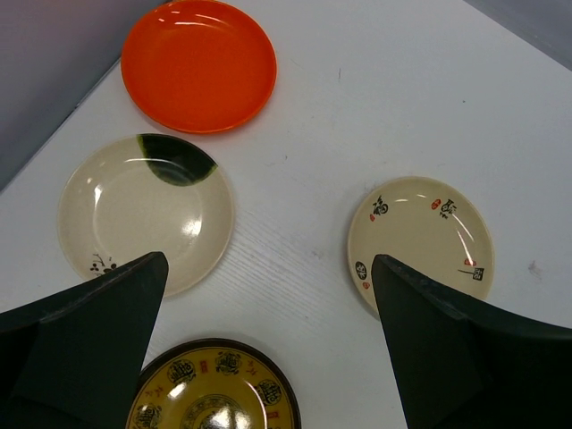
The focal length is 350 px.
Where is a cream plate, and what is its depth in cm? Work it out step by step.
Location: (149, 192)
Edges: (62, 194), (232, 228)
Span in pixels = √((232 − 62)² + (228 − 194)²) = 173 px
Physical span ≈ 15.2 cm
Depth = focal length × physical span / span in pixels = 350 × 15.2 / 173 = 30.8 cm
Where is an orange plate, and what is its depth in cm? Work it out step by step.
Location: (199, 60)
Edges: (121, 66), (276, 66)
Span in pixels = 276 − 121 = 155 px
Physical span ≈ 15.1 cm
Depth = focal length × physical span / span in pixels = 350 × 15.1 / 155 = 34.1 cm
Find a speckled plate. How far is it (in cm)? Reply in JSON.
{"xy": [215, 383], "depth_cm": 29.6}
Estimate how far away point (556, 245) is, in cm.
37.3
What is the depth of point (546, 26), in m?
0.436
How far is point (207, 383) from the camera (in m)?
0.295
